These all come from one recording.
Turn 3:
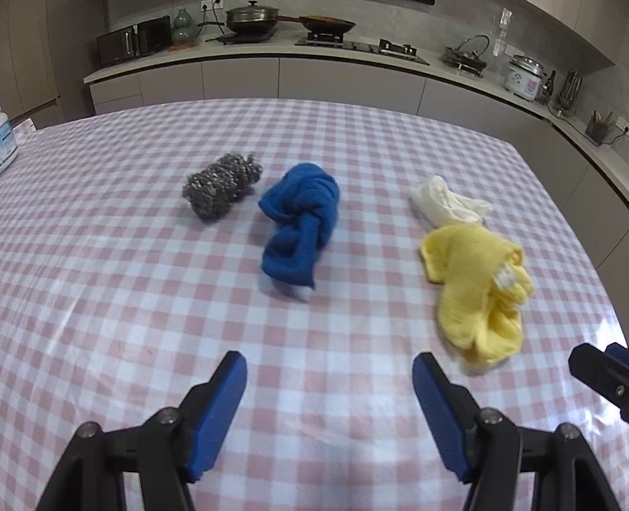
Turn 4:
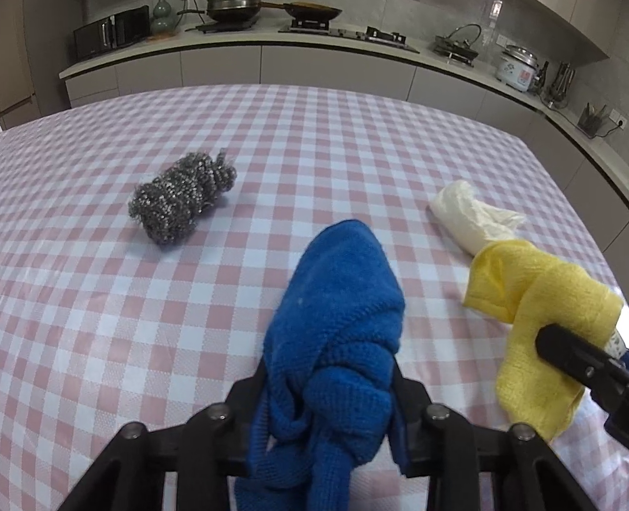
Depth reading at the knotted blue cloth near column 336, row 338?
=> 9 centimetres
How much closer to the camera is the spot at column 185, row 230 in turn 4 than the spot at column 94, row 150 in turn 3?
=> 19 centimetres
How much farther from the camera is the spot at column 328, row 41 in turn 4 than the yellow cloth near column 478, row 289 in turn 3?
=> 99 centimetres
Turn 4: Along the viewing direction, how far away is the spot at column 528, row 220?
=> 26 centimetres
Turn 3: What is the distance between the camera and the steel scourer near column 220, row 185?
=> 24 centimetres
